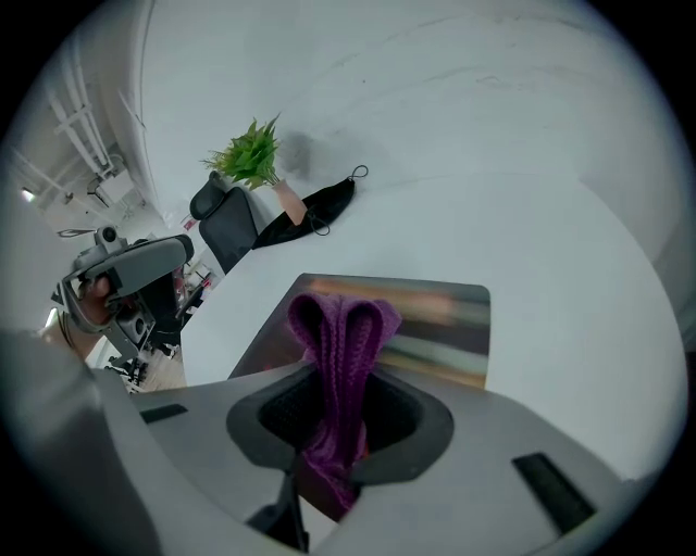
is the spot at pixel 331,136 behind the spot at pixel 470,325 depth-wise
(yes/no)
Yes
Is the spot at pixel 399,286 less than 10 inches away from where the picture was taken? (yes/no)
Yes
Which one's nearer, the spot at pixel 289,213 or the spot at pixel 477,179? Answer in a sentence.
The spot at pixel 477,179 is the nearer one.
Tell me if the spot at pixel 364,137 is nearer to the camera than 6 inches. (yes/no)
No
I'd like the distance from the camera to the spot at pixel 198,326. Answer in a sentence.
It's 12.9 inches away.
